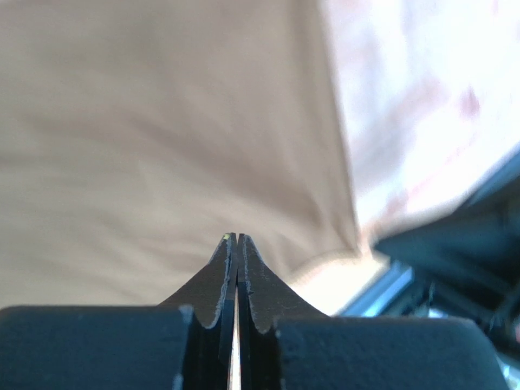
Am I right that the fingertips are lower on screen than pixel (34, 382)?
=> no
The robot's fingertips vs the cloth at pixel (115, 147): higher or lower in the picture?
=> lower
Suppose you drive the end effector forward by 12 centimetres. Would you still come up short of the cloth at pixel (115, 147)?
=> no
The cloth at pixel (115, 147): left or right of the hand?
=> left
